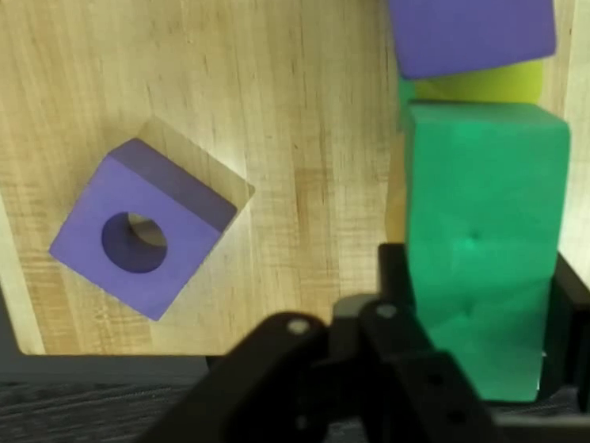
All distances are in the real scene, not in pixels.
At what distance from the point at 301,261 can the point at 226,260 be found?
48 mm

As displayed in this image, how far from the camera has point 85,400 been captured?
5.867 feet

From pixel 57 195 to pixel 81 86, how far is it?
0.073 meters

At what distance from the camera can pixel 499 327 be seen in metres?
0.147

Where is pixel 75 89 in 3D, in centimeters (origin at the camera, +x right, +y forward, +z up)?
(-12.7, 35.8, 7.7)

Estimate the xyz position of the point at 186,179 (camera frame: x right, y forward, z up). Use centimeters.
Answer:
(-6.3, 35.4, 2.5)

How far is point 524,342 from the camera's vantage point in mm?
147

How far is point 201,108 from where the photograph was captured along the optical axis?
34.8cm

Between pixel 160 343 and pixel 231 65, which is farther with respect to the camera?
pixel 160 343

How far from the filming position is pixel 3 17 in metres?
0.350

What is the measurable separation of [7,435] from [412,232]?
2.068 meters

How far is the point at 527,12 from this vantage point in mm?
126

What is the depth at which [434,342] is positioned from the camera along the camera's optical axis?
15.2cm

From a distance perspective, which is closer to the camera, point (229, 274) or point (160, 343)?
point (229, 274)

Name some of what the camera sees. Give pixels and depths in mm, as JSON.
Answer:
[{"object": "purple arch", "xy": [471, 4], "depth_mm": 128}, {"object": "green block", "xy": [491, 187], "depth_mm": 138}]

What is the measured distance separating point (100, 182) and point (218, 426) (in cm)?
26.5

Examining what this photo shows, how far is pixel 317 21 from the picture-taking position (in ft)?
1.042

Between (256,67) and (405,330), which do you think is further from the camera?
(256,67)
